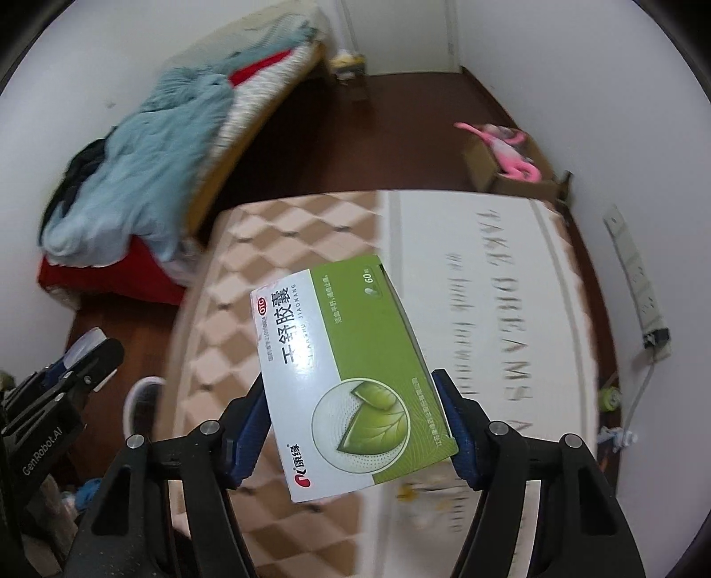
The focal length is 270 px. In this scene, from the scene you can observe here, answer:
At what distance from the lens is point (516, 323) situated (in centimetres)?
27.5

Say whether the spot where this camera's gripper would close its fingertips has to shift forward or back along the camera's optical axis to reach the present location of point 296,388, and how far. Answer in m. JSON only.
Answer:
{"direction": "back", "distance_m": 0.046}

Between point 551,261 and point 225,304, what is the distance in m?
0.461

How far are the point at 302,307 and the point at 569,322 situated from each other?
32.5 centimetres

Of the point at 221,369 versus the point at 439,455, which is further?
the point at 221,369

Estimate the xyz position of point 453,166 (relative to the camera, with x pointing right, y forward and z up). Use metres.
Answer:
(0.424, 1.019, 0.582)

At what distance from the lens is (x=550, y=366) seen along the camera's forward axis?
0.244 metres

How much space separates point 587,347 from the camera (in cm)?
23.8

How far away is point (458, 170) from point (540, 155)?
371 millimetres

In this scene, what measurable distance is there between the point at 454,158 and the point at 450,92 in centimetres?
92.7

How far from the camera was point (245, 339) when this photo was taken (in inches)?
13.24

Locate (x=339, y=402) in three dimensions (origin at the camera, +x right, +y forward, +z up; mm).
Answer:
(-5, 80, -30)

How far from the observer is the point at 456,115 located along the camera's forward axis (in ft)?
4.026

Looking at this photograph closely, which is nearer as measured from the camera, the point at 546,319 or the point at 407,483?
the point at 407,483

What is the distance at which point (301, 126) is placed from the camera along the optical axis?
1438 mm

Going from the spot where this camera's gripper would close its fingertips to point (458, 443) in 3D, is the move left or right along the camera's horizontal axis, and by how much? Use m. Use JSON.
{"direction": "right", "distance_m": 0.031}

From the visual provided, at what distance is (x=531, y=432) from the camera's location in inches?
8.63

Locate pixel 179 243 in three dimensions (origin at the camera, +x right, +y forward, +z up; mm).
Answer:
(-415, 547, 139)

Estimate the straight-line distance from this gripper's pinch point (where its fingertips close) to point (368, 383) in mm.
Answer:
49

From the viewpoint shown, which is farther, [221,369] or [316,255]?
[316,255]

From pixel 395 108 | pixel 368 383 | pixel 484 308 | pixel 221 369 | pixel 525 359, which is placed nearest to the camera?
pixel 368 383

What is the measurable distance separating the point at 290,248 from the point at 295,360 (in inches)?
12.76

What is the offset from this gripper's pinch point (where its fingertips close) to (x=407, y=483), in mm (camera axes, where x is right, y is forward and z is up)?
(52, 98, -145)

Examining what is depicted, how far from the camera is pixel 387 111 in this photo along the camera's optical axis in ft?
4.447

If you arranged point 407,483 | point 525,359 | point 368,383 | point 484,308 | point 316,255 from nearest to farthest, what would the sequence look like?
point 368,383, point 407,483, point 525,359, point 484,308, point 316,255

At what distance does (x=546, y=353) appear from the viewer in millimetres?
251

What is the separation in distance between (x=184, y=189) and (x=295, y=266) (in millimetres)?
413
